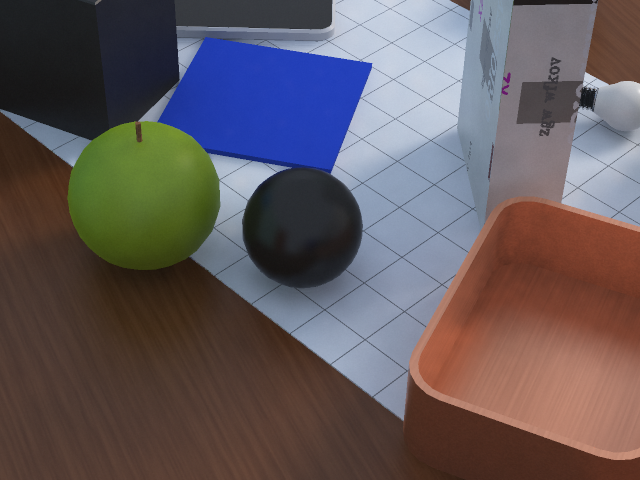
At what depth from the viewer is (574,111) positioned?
613 mm

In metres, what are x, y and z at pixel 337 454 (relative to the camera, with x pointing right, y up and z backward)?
(0.007, -0.091, -0.562)

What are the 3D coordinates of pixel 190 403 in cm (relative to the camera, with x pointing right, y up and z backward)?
(-5.7, -7.2, -58.1)

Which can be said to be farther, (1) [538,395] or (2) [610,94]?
(2) [610,94]

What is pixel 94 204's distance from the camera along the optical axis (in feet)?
1.98

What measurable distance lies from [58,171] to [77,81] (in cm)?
4.8

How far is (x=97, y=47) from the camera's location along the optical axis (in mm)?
669

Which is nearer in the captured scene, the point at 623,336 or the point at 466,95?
the point at 623,336

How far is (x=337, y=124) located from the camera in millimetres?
725

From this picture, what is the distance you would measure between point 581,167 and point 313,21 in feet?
0.62

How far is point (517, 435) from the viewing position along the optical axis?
0.52m

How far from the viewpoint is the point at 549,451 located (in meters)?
0.52

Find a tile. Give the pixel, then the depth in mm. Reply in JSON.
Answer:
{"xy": [267, 103], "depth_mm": 738}

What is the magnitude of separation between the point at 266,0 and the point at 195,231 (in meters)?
0.24

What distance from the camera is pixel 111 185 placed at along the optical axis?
598mm

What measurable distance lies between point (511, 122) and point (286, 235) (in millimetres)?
118

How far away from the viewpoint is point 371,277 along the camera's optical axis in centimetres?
64.1

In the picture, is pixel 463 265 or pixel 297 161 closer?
pixel 463 265
